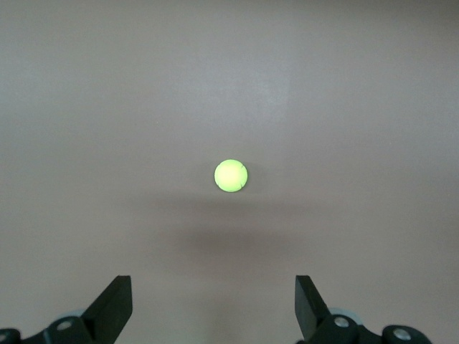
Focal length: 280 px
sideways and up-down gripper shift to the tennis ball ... 0.3 inches right; 1.3 inches up
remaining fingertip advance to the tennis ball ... 15.1 inches
